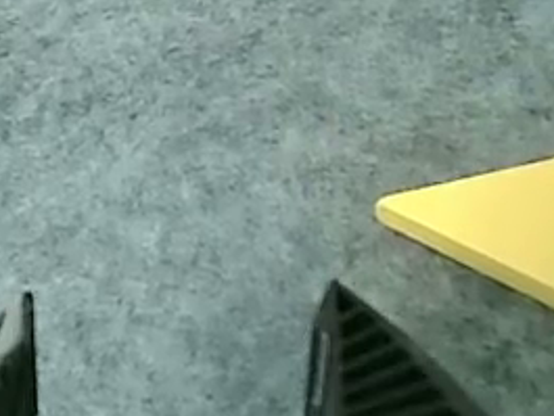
Of the spot at pixel 500,13 and the spot at pixel 283,329, the one nearer the lens is the spot at pixel 283,329.
The distance from the camera to the spot at pixel 122,134 is 21 centimeters.
Looking through the camera, the spot at pixel 88,339 is about 19 centimeters away.
